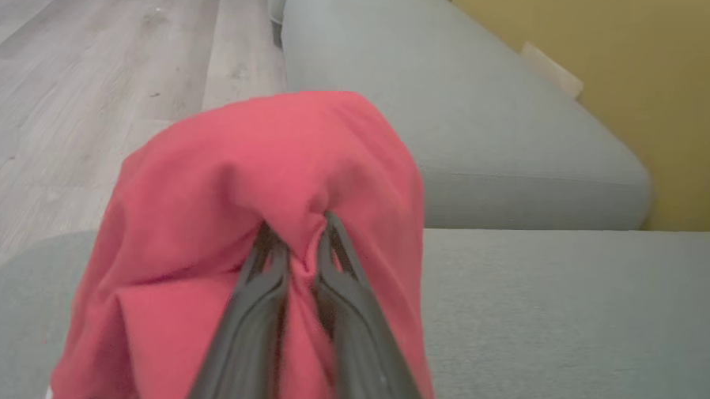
Operator: Checking: how far is the point at 685,68 from my camera right now? A rough figure will do. Tell me briefly.
Robot: The depth is 74 cm.
Operator: distance from camera to the point at 423,90? A rough figure will do. Tell me briefly.
Robot: Close to 71 cm.
Operator: Check whether the point at 143,57 lies at a greater depth than the point at 687,363.
Robot: yes
Operator: Relative to the camera, is the point at 587,92 nearer than the point at 473,112?
Robot: no
Operator: Checking: how far is the point at 687,363 from the point at 481,163? A rough figure will do. Tell me briefly.
Robot: Roughly 33 cm.
Operator: Camera-to-point at 481,163 range? A rough figure will do. Tell me briefly.
Robot: Roughly 62 cm from the viewpoint.
Operator: Any idea how far the point at 587,92 is from the point at 423,90? A rough figure will do. Tell me briefly.
Robot: It's about 45 cm.
